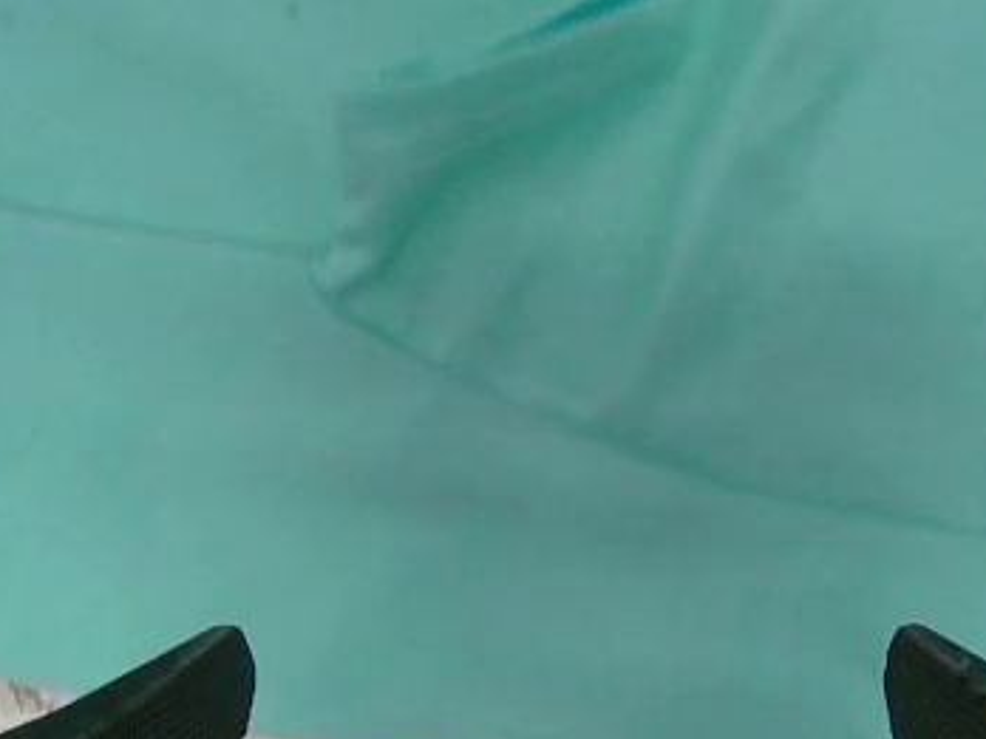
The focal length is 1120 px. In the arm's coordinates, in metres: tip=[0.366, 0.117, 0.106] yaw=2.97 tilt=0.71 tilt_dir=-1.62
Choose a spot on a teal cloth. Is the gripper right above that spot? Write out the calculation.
Teal cloth: at (862, 242)
Going straight down, the gripper lands at: (616, 524)
Offset right in the image ≈ 0.049 m
Offset up in the image ≈ 0.060 m
Image right, in the arm's axes = (cos(yaw), sin(yaw)) = (cos(2.97), sin(2.97)) = (-0.985, 0.171)
Image up, in the arm's axes = (-sin(yaw), cos(yaw)) = (-0.171, -0.985)
Move = offset right · image right + offset up · image up = 0.049 · (-0.985, 0.171) + 0.060 · (-0.171, -0.985) = (-0.059, -0.051) m
Target = tip + move = (0.366, 0.117) + (-0.059, -0.051) = (0.307, 0.066) m
Distance to move = √((-0.059)² + (-0.051)²) = 0.078 m
Lined up (within 0.02 m)? 0.078 ≥ 0.02, so no
